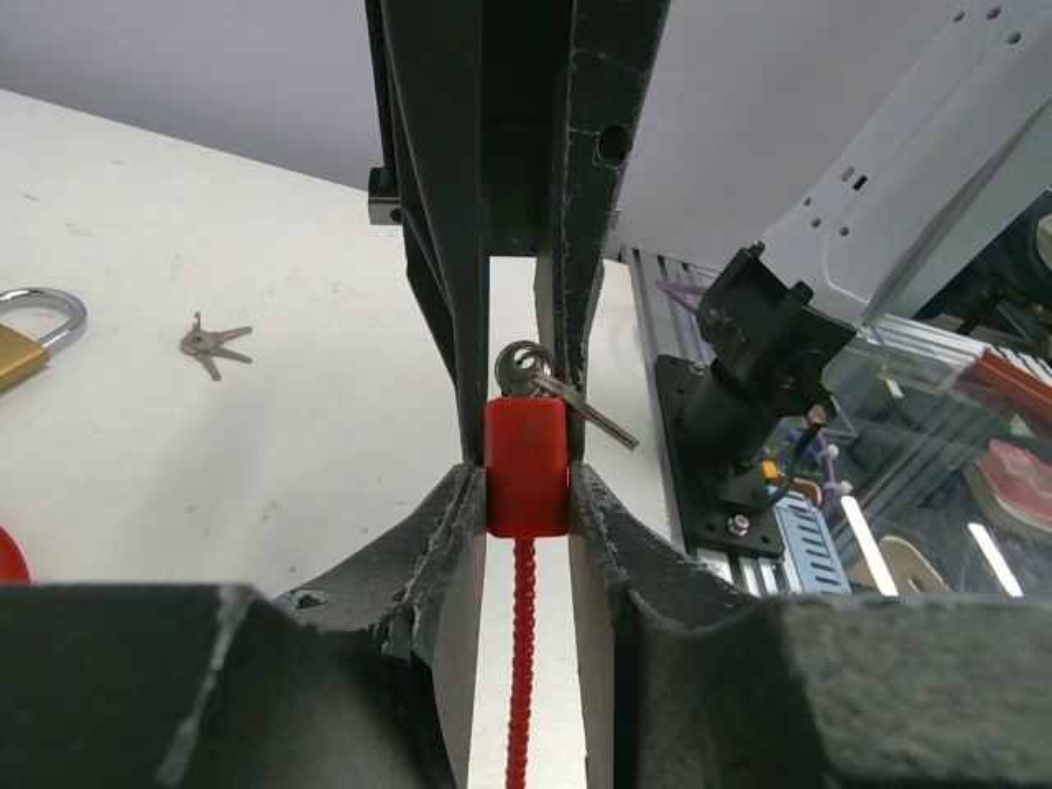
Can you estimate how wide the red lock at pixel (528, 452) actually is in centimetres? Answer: That'd be about 1.8 cm.
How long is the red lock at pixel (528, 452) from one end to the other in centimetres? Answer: Roughly 3.0 cm at its longest.
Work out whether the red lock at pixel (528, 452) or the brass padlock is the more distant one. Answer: The brass padlock is the more distant one.
